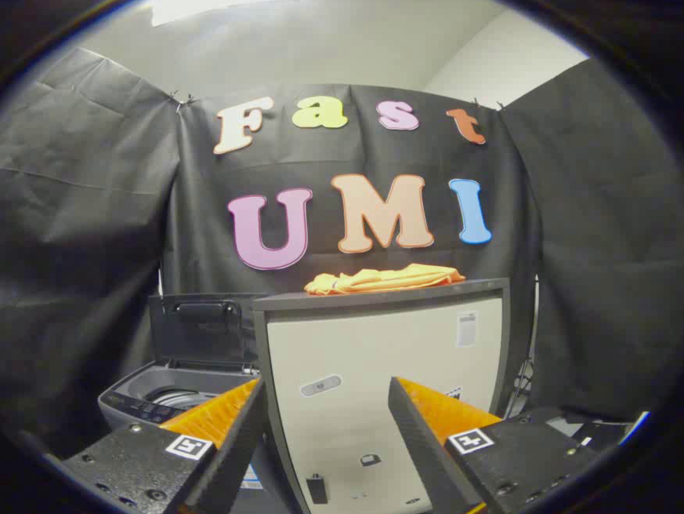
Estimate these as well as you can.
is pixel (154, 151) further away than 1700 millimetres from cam no
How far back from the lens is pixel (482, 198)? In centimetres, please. The depth is 90.9 centimetres.
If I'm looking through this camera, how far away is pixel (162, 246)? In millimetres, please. Somewhere near 789 millimetres.
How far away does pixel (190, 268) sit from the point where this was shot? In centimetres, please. Maybe 82.5 centimetres.
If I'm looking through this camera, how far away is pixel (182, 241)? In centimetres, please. The depth is 81.9 centimetres.
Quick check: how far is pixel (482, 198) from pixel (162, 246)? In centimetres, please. Around 125.5 centimetres, point to point.
